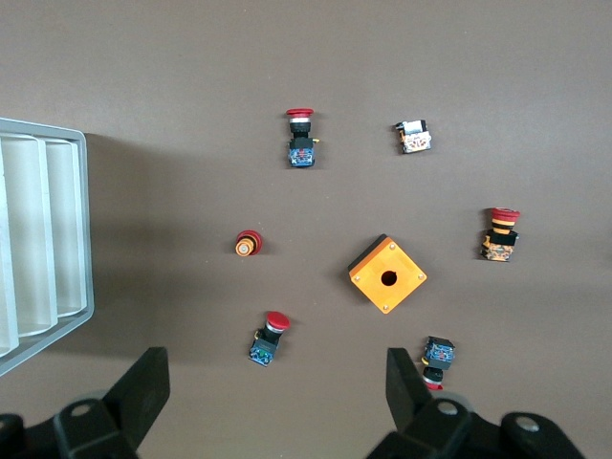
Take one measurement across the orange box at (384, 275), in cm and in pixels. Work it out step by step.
Actual size ≈ 7.8 cm
Opposite edges: (365, 295), (406, 254)
Size in pixels = √((406 - 365)² + (295 - 254)²) = 58 px
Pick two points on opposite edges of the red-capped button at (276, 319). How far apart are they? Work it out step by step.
Actual size ≈ 3.7 cm
Opposite edges: (267, 315), (289, 326)
Size in pixels = √((289 - 267)² + (326 - 315)²) = 25 px
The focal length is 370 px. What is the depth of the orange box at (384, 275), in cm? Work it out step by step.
Distance from the camera = focal length · actual size / size in pixels = 370 · 7.8 / 58 = 49.8 cm
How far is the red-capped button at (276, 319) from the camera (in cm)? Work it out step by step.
Distance from the camera = focal length · actual size / size in pixels = 370 · 3.7 / 25 = 54.8 cm
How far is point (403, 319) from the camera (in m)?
0.575
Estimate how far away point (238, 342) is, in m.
0.588
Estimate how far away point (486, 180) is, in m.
0.536
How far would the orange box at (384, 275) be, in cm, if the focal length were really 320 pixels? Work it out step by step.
Distance from the camera = focal length · actual size / size in pixels = 320 · 7.8 / 58 = 43.0 cm
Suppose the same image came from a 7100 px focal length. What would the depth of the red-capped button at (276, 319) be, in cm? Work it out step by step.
Distance from the camera = focal length · actual size / size in pixels = 7100 · 3.7 / 25 = 1050.8 cm
